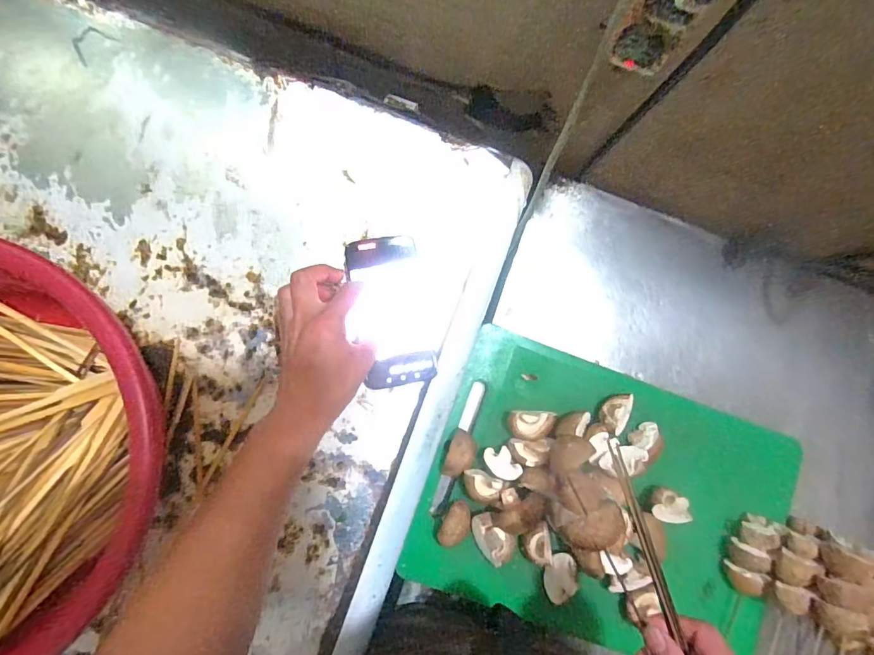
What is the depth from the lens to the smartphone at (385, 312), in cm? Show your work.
Edges: (374, 237), (397, 387)
Real span across the line of sight ≈ 16.5 cm
Span in the image = √((397 − 374)² + (387 − 237)²) = 152 px
Focal length ≈ 450 px
Depth = focal length × real span / span in the image = 450 × 16.5 / 152 = 48.8 cm
